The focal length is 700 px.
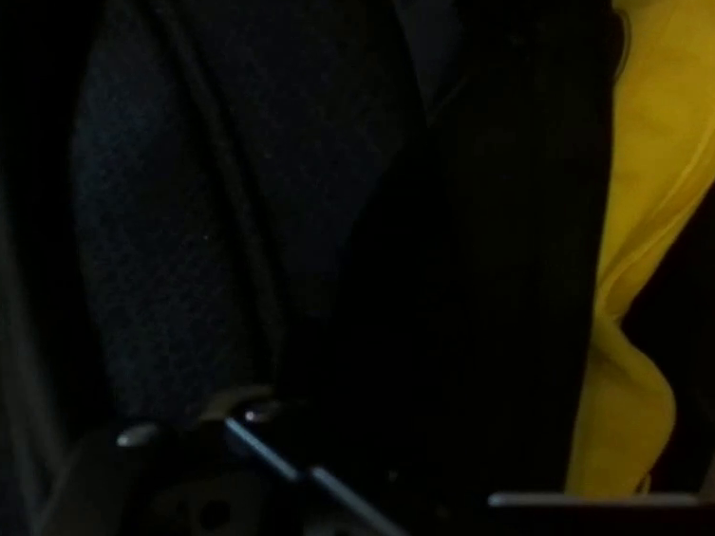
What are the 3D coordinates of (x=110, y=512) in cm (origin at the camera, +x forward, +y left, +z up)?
(9.3, 3.3, -3.3)

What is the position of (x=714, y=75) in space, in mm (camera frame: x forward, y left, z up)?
(185, -96, 52)

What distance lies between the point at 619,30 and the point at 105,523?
0.176m

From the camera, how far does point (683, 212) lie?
194mm

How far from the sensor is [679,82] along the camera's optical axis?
0.185 meters

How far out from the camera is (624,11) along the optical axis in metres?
0.195

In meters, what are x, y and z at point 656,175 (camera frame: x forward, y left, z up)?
(0.184, -0.080, 0.025)

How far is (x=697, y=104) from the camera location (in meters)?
0.185

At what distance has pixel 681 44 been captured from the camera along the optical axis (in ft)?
0.614

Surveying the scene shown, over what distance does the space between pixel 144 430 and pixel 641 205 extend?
13.9 cm

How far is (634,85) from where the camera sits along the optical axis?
0.186 metres

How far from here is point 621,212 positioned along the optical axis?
0.184 meters

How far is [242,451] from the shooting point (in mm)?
111

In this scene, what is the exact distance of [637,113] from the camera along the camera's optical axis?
0.185 meters
